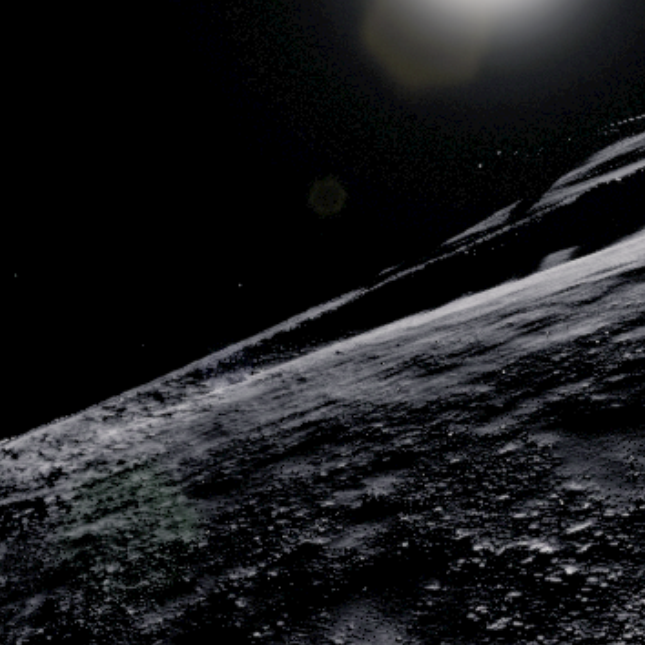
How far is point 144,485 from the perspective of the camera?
11.5 m

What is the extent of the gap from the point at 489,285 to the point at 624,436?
60.3 ft

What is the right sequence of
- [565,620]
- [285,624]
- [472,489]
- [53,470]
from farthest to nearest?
[53,470] > [472,489] > [285,624] > [565,620]

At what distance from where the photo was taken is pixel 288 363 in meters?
21.9

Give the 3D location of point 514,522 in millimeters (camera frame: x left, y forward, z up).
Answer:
(-1523, 4989, -1586)

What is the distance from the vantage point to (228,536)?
23.7 ft

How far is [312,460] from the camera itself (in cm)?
846

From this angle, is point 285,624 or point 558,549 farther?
point 285,624

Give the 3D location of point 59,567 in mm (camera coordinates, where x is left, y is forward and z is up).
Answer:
(4017, 8934, -3679)

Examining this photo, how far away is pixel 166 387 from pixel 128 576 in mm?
20099

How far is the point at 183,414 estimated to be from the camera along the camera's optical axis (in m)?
18.6

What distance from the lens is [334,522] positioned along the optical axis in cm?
637

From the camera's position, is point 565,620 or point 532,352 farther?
point 532,352

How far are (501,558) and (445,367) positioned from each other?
550 centimetres

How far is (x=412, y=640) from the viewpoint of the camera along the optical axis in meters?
4.25

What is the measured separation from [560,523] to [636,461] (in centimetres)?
89

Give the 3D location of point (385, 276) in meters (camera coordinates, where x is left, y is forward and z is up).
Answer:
(-4.77, 46.29, 3.78)

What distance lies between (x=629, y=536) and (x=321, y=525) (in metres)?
3.09

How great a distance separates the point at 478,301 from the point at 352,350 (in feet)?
12.6

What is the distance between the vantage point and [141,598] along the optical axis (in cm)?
673

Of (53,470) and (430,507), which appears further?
(53,470)

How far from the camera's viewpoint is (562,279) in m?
13.7

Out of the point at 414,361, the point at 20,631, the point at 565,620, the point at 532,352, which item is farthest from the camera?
the point at 414,361
